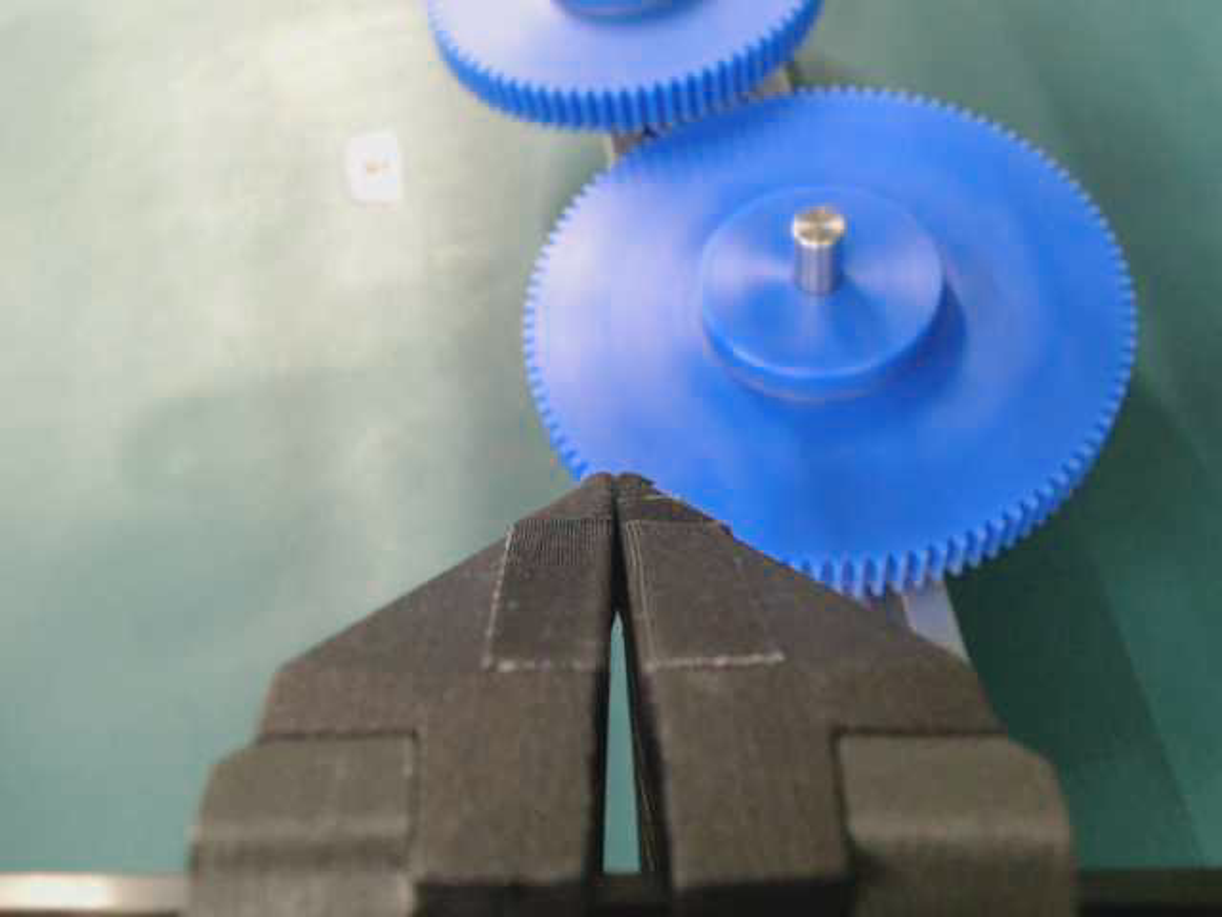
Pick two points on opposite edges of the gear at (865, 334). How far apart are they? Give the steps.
Real size ≈ 14.7 cm
Edges: (571, 207), (1105, 438)
Size in the image = √((1105 − 571)² + (438 − 207)²) = 582 px
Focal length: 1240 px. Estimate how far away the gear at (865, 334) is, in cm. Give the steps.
Distance from the camera = focal length × real size / size in the image = 1240 × 14.7 / 582 = 31.3 cm
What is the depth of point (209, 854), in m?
0.079
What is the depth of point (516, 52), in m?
0.335
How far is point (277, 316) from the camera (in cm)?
39.8
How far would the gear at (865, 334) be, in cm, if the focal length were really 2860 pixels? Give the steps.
Distance from the camera = focal length × real size / size in the image = 2860 × 14.7 / 582 = 72.2 cm
